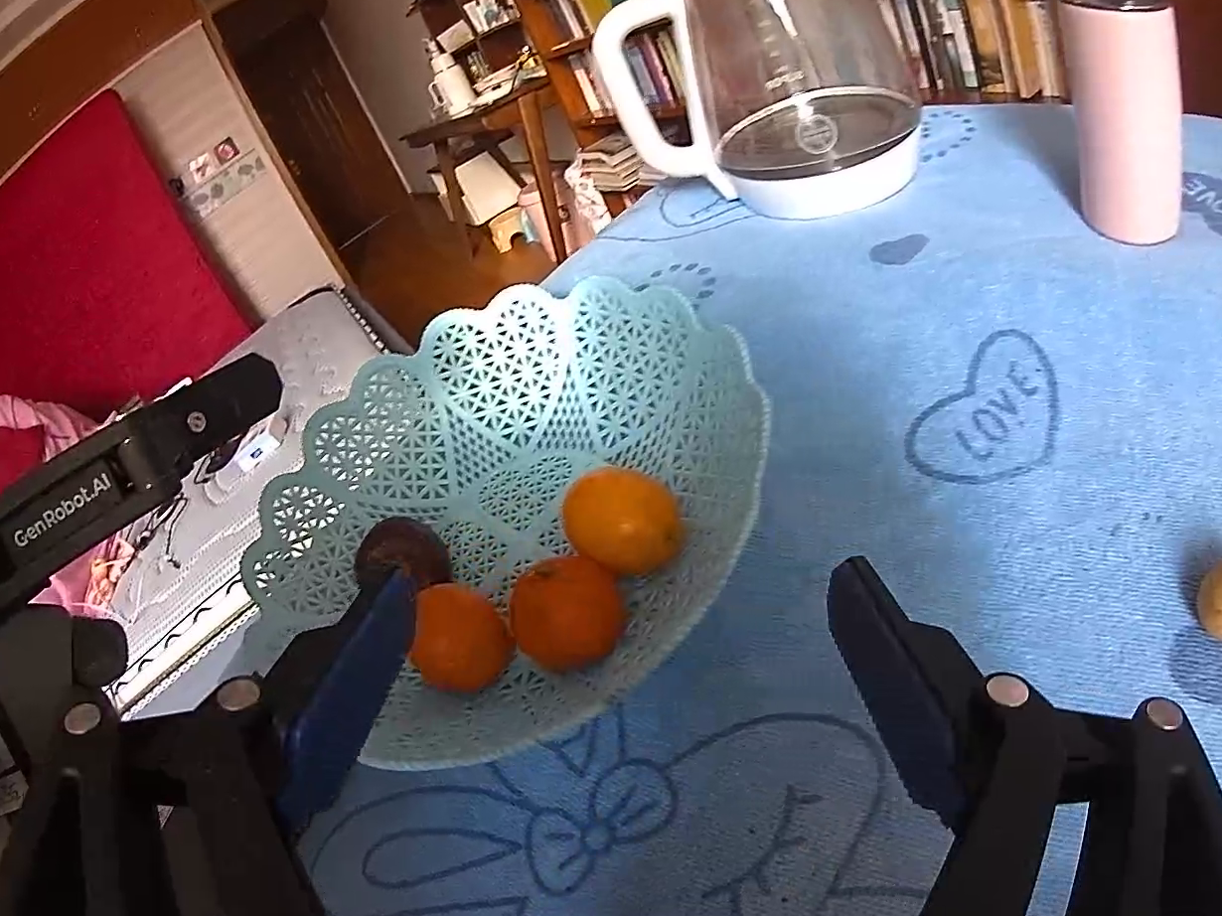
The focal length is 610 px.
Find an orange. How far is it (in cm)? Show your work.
Pixel: (619, 516)
Opposite edges: (569, 489), (678, 550)
Apparent size = sqrt((678 - 569)^2 + (550 - 489)^2) = 125 px
Actual size ≈ 4.3 cm
Depth = focal length * actual size / apparent size = 610 * 4.3 / 125 = 21.0 cm
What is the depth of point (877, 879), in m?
0.109
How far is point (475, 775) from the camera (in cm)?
17.2
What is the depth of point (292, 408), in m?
1.379
